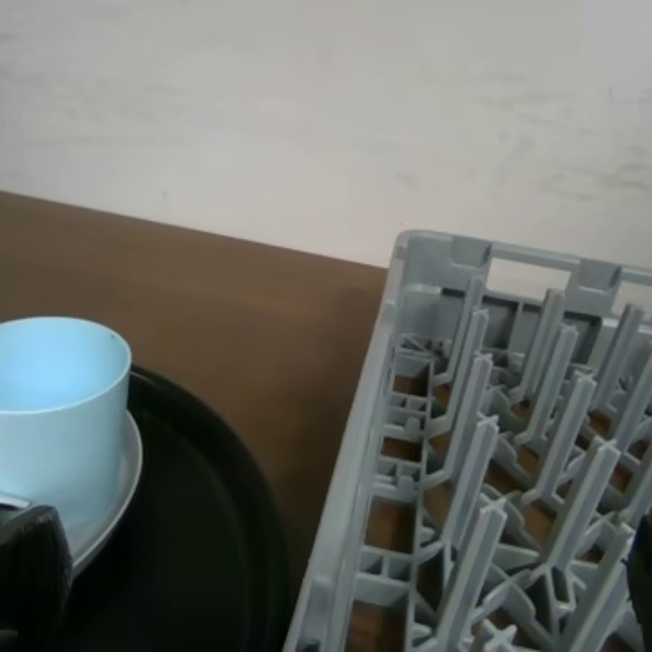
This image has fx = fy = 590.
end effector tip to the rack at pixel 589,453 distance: 8.7 in
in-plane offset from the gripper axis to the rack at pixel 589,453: 4.6 in right; 4.0 in down
